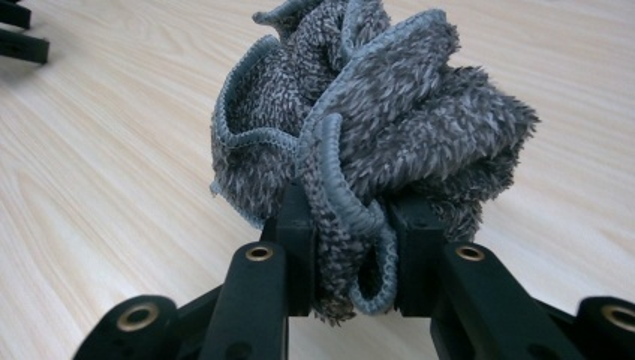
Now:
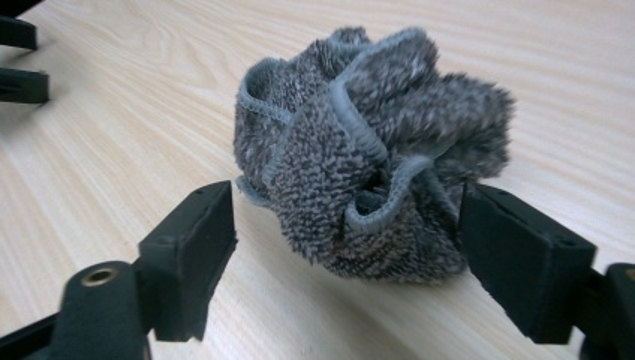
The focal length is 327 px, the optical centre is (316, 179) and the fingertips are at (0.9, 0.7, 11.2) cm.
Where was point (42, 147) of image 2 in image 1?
[47, 92]
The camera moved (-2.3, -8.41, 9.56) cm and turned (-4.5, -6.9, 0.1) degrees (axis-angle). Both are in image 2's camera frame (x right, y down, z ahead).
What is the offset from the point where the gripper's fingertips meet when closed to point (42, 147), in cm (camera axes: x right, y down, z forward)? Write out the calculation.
In image 1: (47, 92)
Lens distortion: small
Corrected for the turn = (47, 92) rotated by (4.5, 6.9, -0.1) degrees = (102, 73)
Disparity in y = 73 - 147 = -74 px
Pixels from centre = 73 - 179 = -106 px
Depth = (focal length * move down - pixels from centre * move ahead) / disparity = (327 * (-8.41) - (-106) * 9.56) / (-74) = (-2750.07 - (-1013.36)) / (-74) = -1736.71 / (-74) = 23.5 cm
Right of the camera ~ -20.0 cm
Down from the camera ~ -2.3 cm
From the fingertips = (right, down, depth) - fingertips = (-20.0, -2.3, 23.5) - (0.9, 0.7, 11.2) = (-20.9, -3.0, 12.3) cm
Between the fingers? no
